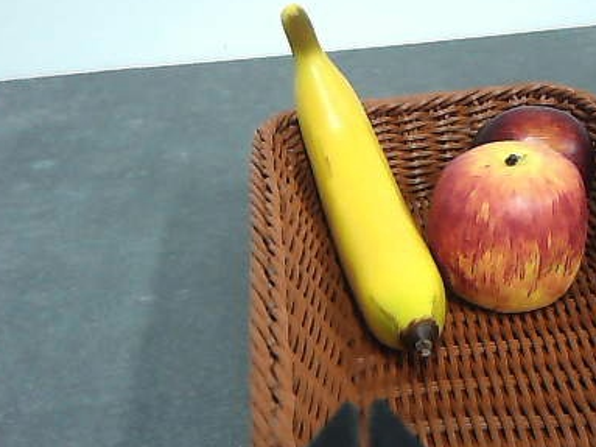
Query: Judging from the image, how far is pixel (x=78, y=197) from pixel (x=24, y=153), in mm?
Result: Estimated: 98 mm.
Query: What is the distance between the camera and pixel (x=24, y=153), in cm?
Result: Looks like 55.0 cm.
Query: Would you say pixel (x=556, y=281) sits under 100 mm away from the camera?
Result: No.
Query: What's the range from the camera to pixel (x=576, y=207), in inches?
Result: 11.2 in or so.
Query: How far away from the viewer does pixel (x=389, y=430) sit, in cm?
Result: 10.6 cm from the camera.
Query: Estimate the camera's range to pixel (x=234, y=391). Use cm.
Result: Estimated at 30.3 cm.
